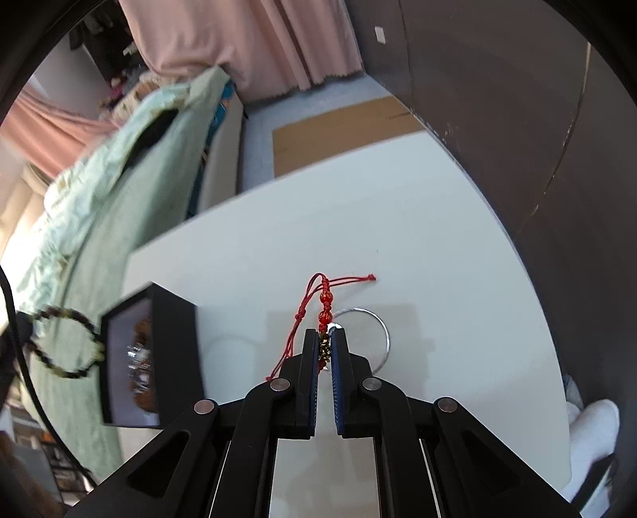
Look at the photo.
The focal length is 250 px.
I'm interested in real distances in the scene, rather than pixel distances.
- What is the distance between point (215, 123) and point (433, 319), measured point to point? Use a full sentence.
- Point (433, 319) lies at a distance from point (215, 123) of about 999 mm.
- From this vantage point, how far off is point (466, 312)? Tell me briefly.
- The distance from the camera to point (466, 312) is 142 mm.
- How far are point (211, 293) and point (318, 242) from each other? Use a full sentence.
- The direct distance between point (211, 293) and point (318, 242) works out to 110 mm.
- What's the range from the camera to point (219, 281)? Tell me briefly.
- Measured from the camera, point (219, 281) is 216 mm away.
